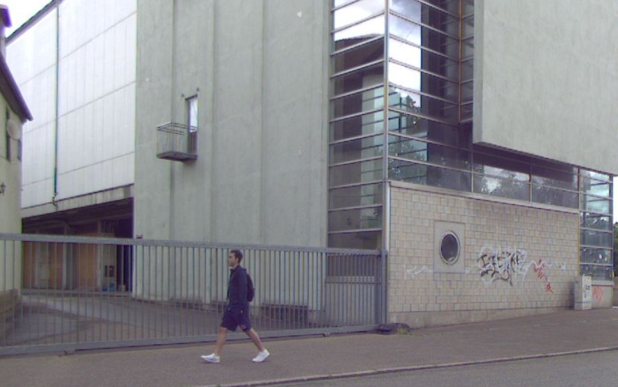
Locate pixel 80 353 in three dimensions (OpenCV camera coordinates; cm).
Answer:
(-372, 254, 1153)

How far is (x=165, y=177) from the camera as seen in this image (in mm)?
26577

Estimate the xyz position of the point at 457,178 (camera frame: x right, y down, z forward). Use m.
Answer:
(4.36, -0.43, 19.70)

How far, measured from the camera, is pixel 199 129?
25.0 metres

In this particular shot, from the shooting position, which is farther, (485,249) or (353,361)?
(485,249)

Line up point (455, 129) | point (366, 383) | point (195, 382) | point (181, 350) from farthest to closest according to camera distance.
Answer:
point (455, 129)
point (181, 350)
point (195, 382)
point (366, 383)

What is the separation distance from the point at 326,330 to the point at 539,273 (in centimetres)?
941

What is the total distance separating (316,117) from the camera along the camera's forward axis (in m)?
19.6

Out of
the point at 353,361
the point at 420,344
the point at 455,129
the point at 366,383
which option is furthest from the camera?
the point at 455,129

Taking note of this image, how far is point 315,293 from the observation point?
1896 cm

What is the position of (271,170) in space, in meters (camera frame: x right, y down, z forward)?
(-1.09, -0.64, 21.38)

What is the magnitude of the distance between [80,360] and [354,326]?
7.65 m

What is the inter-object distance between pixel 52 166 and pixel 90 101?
230 inches

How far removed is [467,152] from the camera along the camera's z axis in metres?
19.8

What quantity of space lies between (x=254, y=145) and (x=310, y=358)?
11.6 m

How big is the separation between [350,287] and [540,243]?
7.58m

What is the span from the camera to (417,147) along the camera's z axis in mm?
20171

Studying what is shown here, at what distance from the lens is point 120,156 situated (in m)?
33.6

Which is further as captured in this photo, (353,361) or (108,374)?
(353,361)

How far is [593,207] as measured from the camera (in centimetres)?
2422

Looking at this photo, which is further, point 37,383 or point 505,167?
point 505,167

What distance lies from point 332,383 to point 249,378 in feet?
4.49

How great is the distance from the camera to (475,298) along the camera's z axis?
19.6 meters
